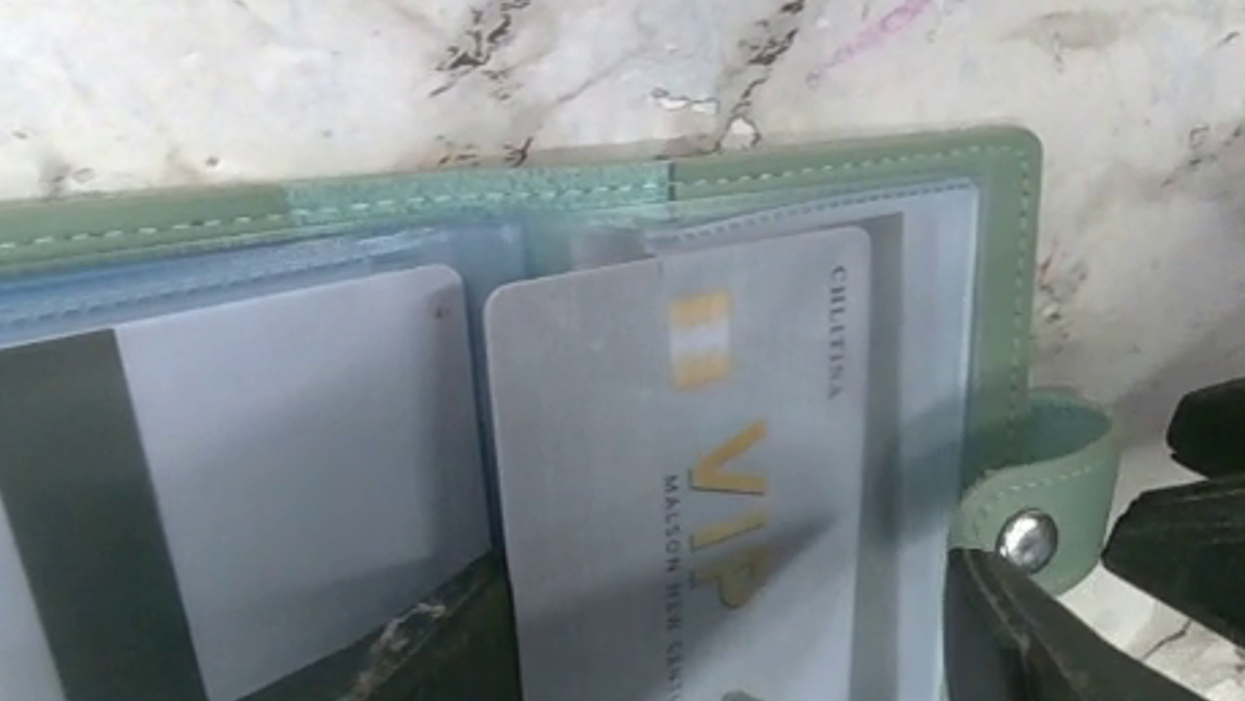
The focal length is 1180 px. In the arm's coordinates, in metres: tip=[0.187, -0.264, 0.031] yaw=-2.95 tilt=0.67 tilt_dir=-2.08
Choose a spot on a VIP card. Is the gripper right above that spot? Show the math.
VIP card: pixel (697, 441)
Spot straight below the gripper: (715, 548)
Error right in the image ≈ -0.003 m
Error up in the image ≈ 0.016 m
Image right, in the arm's axes = (cos(yaw), sin(yaw)) = (cos(-2.95), sin(-2.95)) = (-0.982, -0.190)
Image up, in the arm's axes = (-sin(yaw), cos(yaw)) = (0.190, -0.982)
Move = error right × image right + error up × image up = -0.003 × (-0.982, -0.190) + 0.016 × (0.190, -0.982) = (0.006, -0.015) m
New position = tip + move = (0.187, -0.264) + (0.006, -0.015) = (0.193, -0.279) m
Length of the move = √(0.006² + (-0.015)²) = 0.016 m
Lined up (within 0.02 m)? 0.016 < 0.02, so yes
